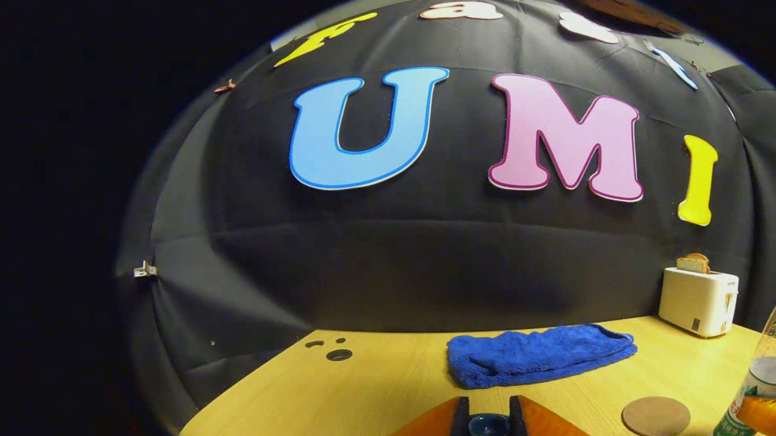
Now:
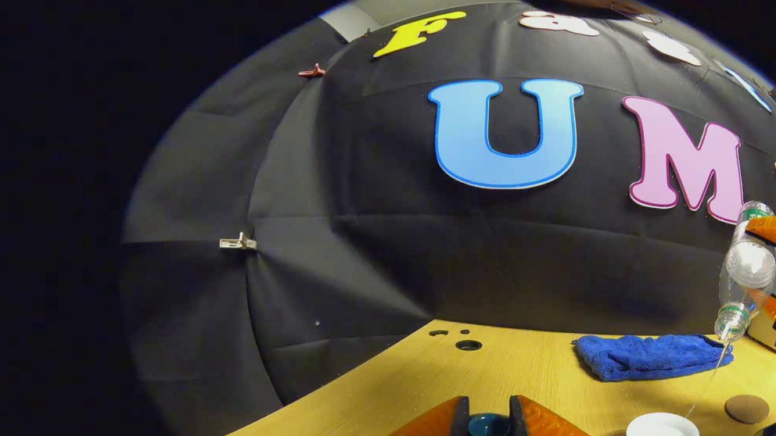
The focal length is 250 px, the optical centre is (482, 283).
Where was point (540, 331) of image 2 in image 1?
[419, 334]
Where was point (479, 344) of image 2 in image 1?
[349, 354]
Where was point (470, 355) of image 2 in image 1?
[339, 365]
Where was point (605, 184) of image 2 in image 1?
[462, 171]
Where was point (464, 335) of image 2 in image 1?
[338, 344]
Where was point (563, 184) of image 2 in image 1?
[415, 175]
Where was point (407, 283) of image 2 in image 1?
[282, 295]
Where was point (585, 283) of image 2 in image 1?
[449, 279]
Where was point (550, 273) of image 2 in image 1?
[409, 273]
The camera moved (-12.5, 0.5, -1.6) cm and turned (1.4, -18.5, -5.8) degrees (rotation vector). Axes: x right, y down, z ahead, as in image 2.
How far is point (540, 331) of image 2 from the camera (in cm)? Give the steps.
Match in image 1: (419, 334)
Lens distortion: too large to triangulate
Depth by eye: about 60.0 cm
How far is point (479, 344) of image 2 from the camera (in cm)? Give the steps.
Match in image 1: (349, 354)
Lens distortion: too large to triangulate
Depth by eye: about 51.2 cm
